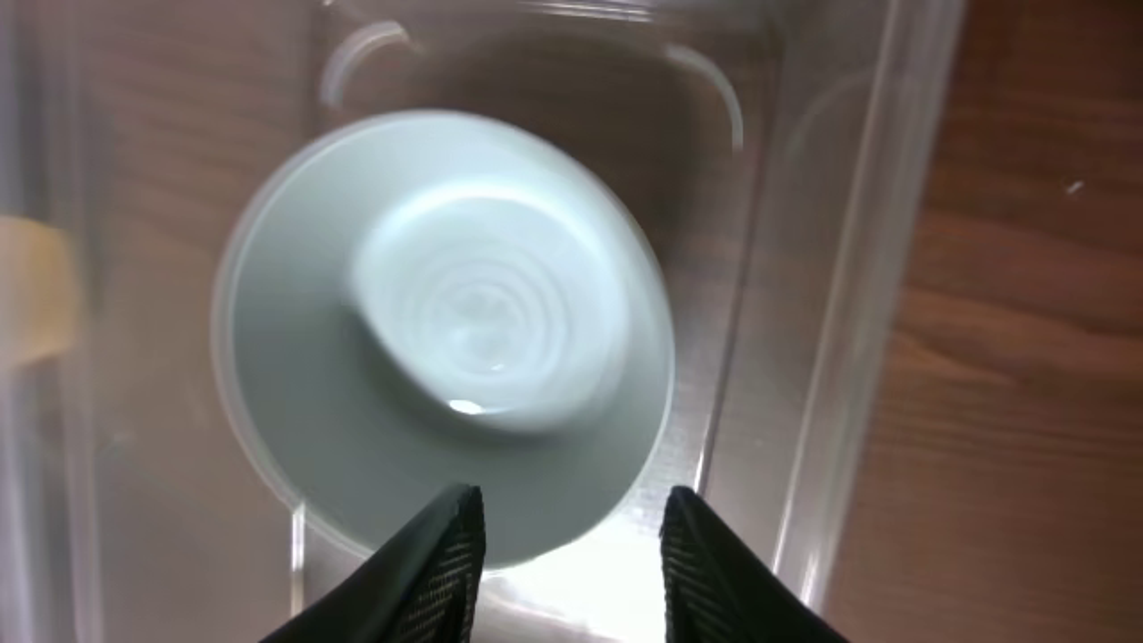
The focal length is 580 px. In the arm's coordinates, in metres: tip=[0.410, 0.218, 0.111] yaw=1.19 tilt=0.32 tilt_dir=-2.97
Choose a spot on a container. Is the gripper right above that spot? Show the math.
Container: at (743, 109)
Where the gripper would land: (613, 393)
Offset right in the image ≈ 0.037 m
Offset up in the image ≈ 0.086 m
Image right, in the arm's axes = (cos(yaw), sin(yaw)) = (cos(1.19), sin(1.19)) = (0.372, 0.928)
Image up, in the arm's axes = (-sin(yaw), cos(yaw)) = (-0.928, 0.372)
Move = offset right · image right + offset up · image up = 0.037 · (0.372, 0.928) + 0.086 · (-0.928, 0.372) = (-0.066, 0.066) m
Target = tip + move = (0.410, 0.218) + (-0.066, 0.066) = (0.344, 0.284) m
Distance to move = √((-0.066)² + 0.066²) = 0.093 m
Lined up (within 0.02 m)? 0.093 ≥ 0.02, so no
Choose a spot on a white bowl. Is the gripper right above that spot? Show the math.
White bowl: at (442, 311)
Where the gripper would land: (613, 393)
Offset right in the image ≈ -0.057 m
Offset up in the image ≈ 0.022 m
Image right, in the arm's axes = (cos(yaw), sin(yaw)) = (cos(1.19), sin(1.19)) = (0.372, 0.928)
Image up, in the arm's axes = (-sin(yaw), cos(yaw)) = (-0.928, 0.372)
Move = offset right · image right + offset up · image up = -0.057 · (0.372, 0.928) + 0.022 · (-0.928, 0.372) = (-0.042, -0.045) m
Target = tip + move = (0.410, 0.218) + (-0.042, -0.045) = (0.368, 0.173) m
Distance to move = √((-0.042)² + (-0.045)²) = 0.062 m
Lined up (within 0.02 m)? 0.062 ≥ 0.02, so no
